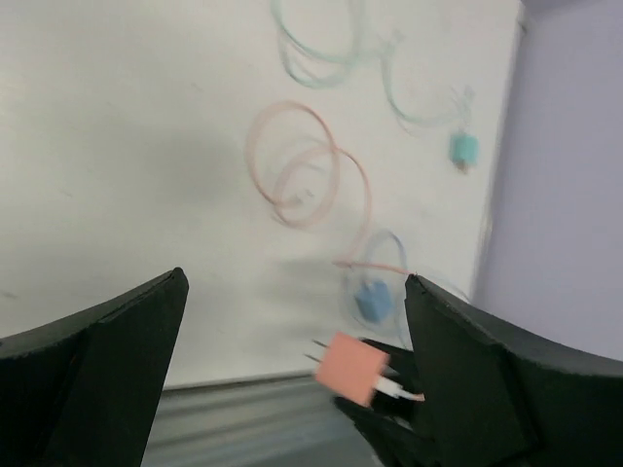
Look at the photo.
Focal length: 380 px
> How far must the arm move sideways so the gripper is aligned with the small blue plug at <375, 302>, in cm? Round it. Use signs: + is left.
-9
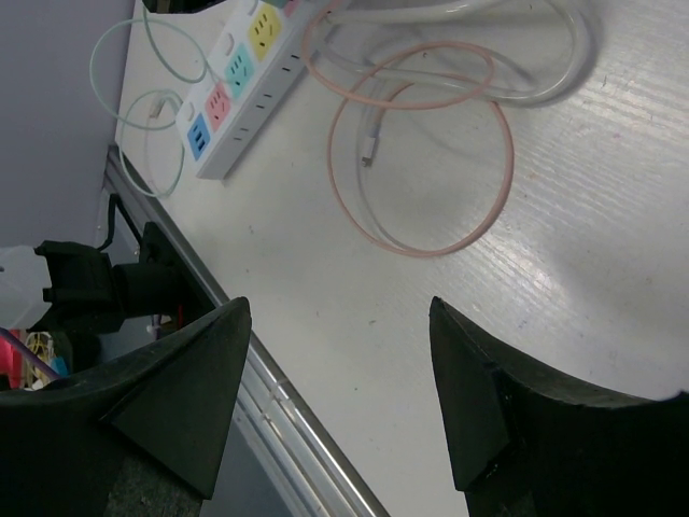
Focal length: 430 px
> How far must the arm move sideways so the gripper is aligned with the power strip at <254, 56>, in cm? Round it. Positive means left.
7
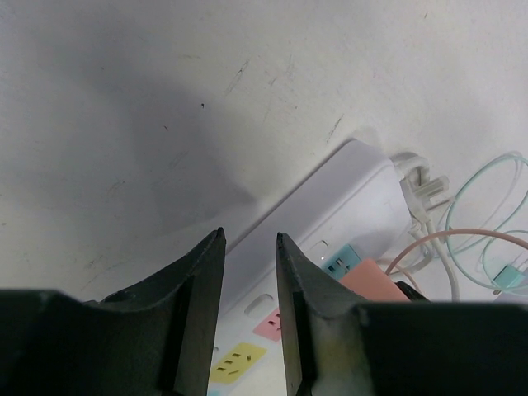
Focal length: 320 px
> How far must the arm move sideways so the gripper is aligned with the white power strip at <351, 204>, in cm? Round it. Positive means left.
-5
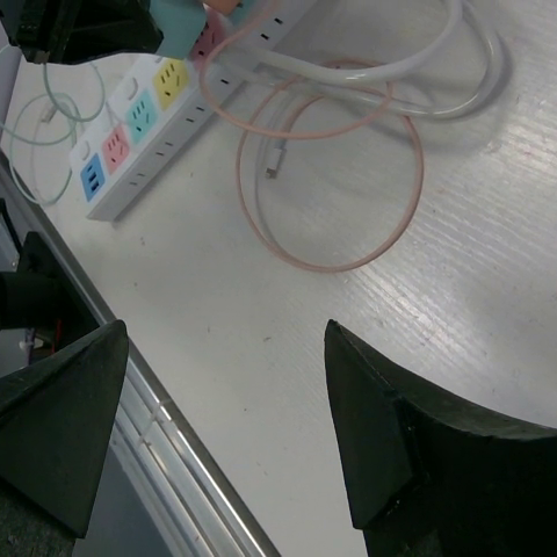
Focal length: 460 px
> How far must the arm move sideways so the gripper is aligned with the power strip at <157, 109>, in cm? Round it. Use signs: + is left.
6
